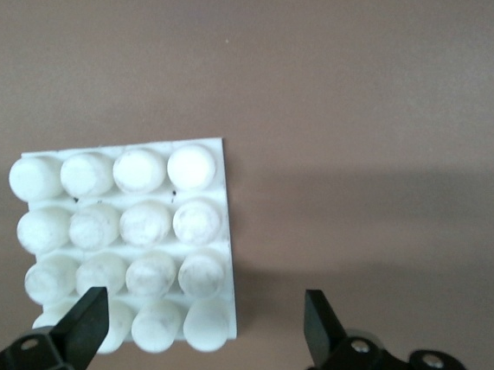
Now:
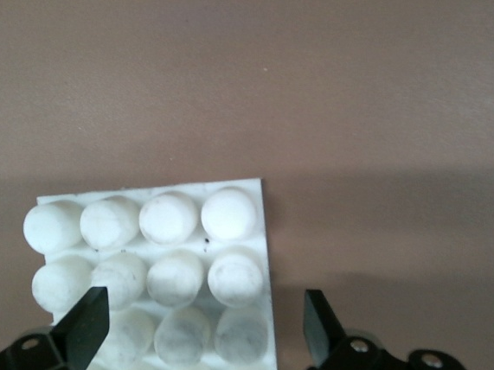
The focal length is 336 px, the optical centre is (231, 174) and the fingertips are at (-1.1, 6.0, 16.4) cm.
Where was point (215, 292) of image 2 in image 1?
[179, 234]
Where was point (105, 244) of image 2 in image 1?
[83, 191]
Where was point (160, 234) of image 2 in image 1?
[131, 182]
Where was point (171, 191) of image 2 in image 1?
[142, 148]
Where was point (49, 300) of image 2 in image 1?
[33, 242]
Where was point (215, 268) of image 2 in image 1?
[179, 213]
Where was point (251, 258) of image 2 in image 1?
[211, 205]
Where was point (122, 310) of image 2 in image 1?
[98, 251]
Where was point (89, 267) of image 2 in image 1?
[69, 214]
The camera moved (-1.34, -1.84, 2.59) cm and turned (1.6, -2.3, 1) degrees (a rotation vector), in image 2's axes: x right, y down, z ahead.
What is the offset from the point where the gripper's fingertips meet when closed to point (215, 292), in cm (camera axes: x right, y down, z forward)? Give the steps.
Same point in image 1: (179, 234)
Lens distortion: small
Without the rotation = (179, 234) rotated by (-1.6, 2.3, -1) degrees = (194, 244)
Disparity in y = 244 − 292 = -48 px
Pixels from centre = 244 − 174 = 70 px
Depth = (focal length × move down − pixels from centre × move ahead) / disparity = (336 × (-1.84) − 70 × 2.59) / (-48) = (-618.24 − 181.3) / (-48) = -799.54 / (-48) = 16.7 cm
Right of the camera = (x − centre x) × depth / focal length = (215 − 231) × 16.7 / 336 = -0.8 cm
Down from the camera = (y − centre y) × depth / focal length = (292 − 174) × 16.7 / 336 = 5.9 cm
Offset = (right, down, depth) − fingertips = (-0.8, 5.9, 16.7) − (-1.1, 6.0, 16.4) = (0.3, -0.1, 0.3) cm
If I closed now, would that point be between the fingertips? yes
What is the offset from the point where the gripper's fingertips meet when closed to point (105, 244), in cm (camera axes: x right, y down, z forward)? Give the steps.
Same point in image 1: (83, 191)
Lens distortion: small
Without the rotation = (83, 191) rotated by (-1.6, 2.3, -1) degrees = (99, 202)
Disparity in y = 202 − 244 = -42 px
Pixels from centre = 202 − 174 = 28 px
Depth = (focal length × move down − pixels from centre × move ahead) / disparity = (336 × (-1.84) − 28 × 2.59) / (-42) = (-618.24 − 72.52) / (-42) = -690.76 / (-42) = 16.4 cm
Right of the camera = (x − centre x) × depth / focal length = (105 − 231) × 16.4 / 336 = -6.1 cm
Down from the camera = (y − centre y) × depth / focal length = (244 − 174) × 16.4 / 336 = 3.4 cm
Offset = (right, down, depth) − fingertips = (-6.1, 3.4, 16.4) − (-1.1, 6.0, 16.4) = (-5.0, -2.6, 0.0) cm
If I closed now, would that point be between the fingertips? no
